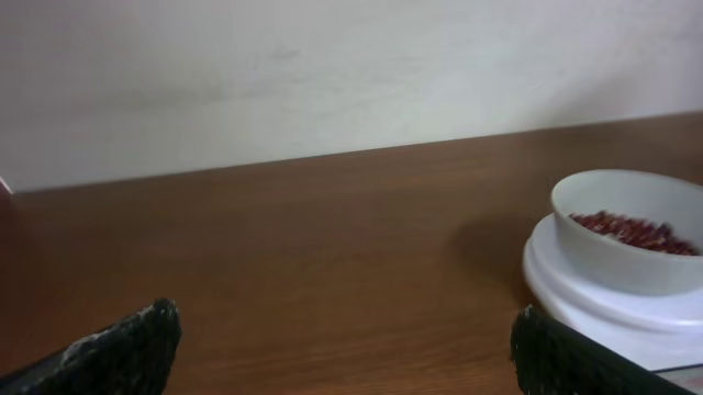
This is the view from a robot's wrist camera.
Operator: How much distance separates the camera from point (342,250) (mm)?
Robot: Approximately 385 mm.
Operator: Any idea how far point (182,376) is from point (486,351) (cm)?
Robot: Approximately 23.1 cm.
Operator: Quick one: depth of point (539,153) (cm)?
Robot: Approximately 54.3 cm.
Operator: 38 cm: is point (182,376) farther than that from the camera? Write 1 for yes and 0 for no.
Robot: 0
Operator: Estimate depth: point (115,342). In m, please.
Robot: Approximately 0.071 m.
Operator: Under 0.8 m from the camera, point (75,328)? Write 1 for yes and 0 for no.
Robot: 1
